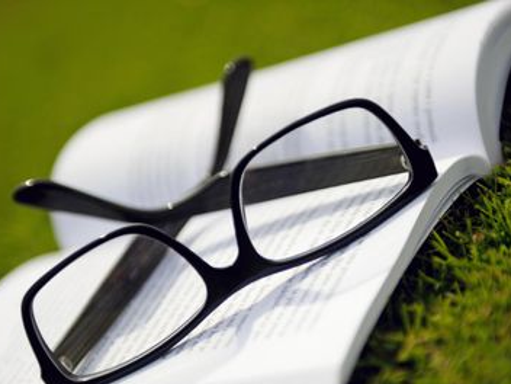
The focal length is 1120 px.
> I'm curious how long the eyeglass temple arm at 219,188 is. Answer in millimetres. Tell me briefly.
close to 136 millimeters
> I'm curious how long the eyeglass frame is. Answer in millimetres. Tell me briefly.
close to 124 millimeters
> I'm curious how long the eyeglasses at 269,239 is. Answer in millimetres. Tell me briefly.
close to 131 millimeters
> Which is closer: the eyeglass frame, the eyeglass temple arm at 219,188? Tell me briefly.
Looks like the eyeglass frame.
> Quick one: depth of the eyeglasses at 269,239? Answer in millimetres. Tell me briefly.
Maybe 335 millimeters.
